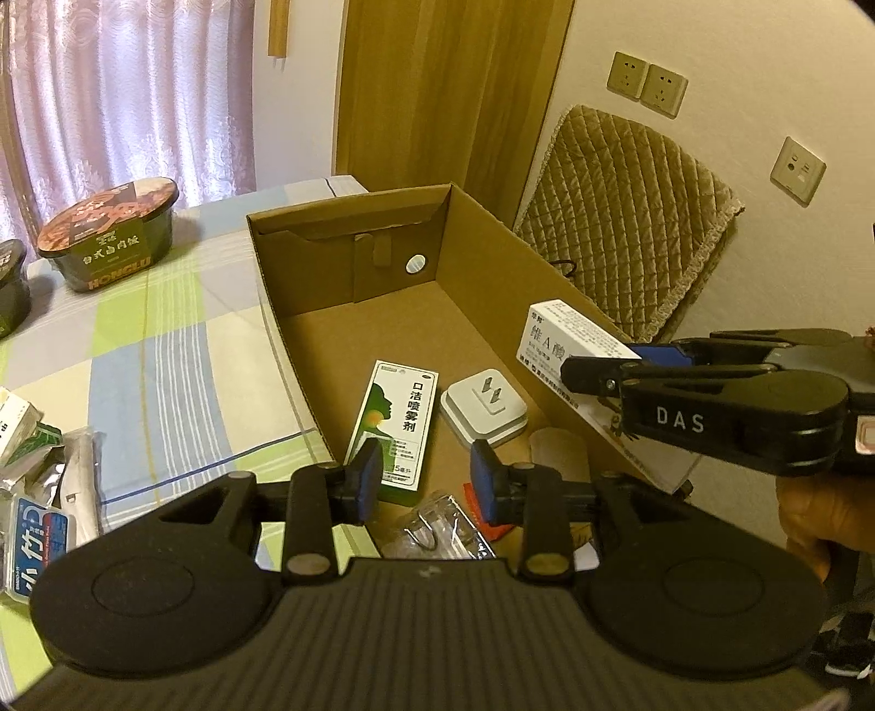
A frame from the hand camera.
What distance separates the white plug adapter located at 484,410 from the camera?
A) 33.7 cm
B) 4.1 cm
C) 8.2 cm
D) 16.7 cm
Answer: A)
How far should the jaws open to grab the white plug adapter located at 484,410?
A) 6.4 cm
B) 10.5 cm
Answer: A)
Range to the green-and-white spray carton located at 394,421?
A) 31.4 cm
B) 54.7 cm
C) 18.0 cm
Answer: A)
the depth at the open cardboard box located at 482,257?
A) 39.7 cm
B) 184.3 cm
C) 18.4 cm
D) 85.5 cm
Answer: A)
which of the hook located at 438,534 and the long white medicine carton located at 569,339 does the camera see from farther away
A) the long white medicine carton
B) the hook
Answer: B)
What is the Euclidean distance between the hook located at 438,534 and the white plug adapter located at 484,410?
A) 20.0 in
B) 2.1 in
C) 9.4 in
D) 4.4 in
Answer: D)
